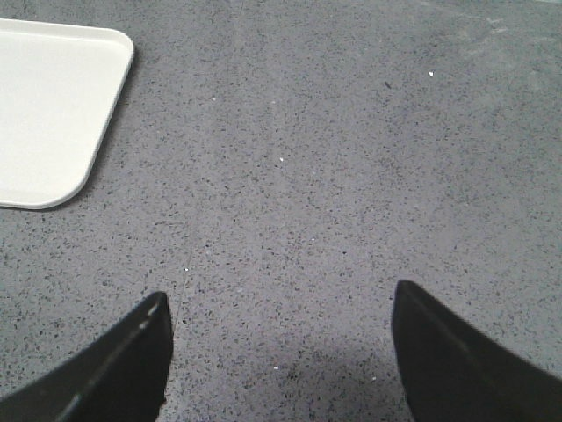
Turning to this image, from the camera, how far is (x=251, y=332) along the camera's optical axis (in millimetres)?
302

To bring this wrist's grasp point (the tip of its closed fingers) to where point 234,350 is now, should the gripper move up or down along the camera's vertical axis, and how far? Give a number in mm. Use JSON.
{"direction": "down", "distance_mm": 69}

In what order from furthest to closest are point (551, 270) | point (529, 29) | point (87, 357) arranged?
point (529, 29), point (551, 270), point (87, 357)

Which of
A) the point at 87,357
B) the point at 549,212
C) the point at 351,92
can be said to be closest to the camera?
the point at 87,357

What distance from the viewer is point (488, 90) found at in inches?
18.09

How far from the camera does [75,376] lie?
75 millimetres

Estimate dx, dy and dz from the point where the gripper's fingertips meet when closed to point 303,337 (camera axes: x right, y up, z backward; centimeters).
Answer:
(1.4, -6.3, -18.6)

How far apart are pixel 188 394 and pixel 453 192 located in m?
0.27

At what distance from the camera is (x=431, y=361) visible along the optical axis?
3.54 inches

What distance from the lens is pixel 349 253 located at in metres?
0.34

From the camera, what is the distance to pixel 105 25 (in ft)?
1.56

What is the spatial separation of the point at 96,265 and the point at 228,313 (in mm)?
105

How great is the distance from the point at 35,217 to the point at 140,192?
3.16 inches

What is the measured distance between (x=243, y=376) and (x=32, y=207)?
20.7cm

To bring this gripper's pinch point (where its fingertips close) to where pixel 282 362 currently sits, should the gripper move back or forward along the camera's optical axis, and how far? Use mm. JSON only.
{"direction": "forward", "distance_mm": 175}

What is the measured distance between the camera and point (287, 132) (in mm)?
408

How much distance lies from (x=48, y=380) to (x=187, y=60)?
423 mm

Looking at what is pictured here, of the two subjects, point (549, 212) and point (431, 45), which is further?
point (431, 45)

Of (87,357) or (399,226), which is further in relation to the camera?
(399,226)

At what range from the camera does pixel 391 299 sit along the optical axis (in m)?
0.32

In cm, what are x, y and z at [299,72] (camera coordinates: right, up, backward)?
(2.3, 13.5, -45.6)

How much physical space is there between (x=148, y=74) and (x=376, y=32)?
0.856 ft

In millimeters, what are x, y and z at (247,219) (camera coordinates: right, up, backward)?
(-25, -15, -352)

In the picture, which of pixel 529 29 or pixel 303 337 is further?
pixel 529 29

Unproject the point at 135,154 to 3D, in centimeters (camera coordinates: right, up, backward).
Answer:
(-12.5, 4.1, -38.1)

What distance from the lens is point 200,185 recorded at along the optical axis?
0.37 metres

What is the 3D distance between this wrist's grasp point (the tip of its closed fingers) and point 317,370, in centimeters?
19.4
